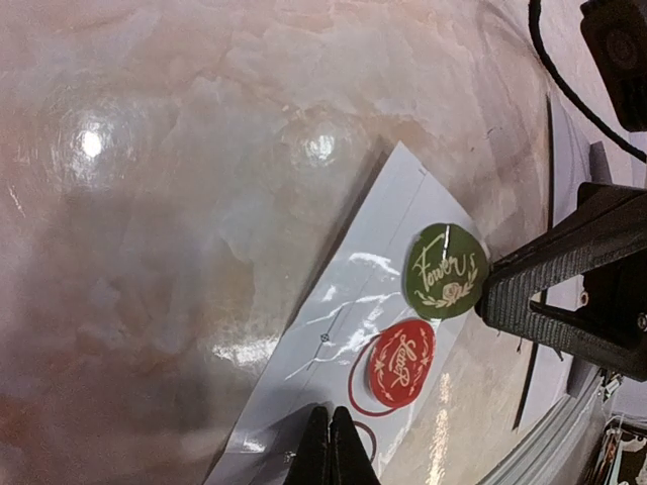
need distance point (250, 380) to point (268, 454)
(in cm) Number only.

2.5

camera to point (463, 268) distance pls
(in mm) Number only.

117

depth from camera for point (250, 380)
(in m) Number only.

0.083

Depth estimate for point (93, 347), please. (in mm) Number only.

62

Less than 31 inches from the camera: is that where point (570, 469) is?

yes

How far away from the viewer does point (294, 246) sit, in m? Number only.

0.088

